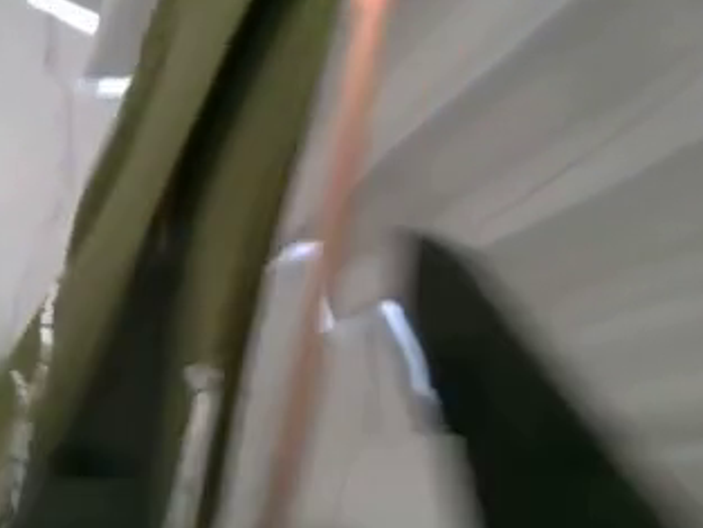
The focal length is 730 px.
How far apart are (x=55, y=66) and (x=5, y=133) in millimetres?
157

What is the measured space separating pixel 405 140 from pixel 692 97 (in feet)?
1.149

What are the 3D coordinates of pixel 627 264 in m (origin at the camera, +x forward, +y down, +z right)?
(0.955, 0.000, 0.336)

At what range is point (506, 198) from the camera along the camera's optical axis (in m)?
0.981

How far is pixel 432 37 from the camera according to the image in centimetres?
87.2

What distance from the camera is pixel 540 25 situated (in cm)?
79.4

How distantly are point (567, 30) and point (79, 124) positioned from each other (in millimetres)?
762

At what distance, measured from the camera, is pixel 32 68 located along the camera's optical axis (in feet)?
3.739

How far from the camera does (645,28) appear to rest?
2.433 ft

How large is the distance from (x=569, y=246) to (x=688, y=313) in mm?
160

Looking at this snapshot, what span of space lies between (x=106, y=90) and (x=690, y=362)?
38.11 inches

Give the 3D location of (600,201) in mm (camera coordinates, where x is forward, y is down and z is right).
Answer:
(908, -74, 289)

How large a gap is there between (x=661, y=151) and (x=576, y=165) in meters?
0.094

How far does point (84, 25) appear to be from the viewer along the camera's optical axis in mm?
1192

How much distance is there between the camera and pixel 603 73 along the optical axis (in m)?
0.795

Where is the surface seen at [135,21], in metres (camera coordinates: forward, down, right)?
(1.093, -0.378, -0.334)

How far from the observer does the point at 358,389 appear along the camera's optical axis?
1289 millimetres

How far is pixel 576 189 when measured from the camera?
3.006 feet
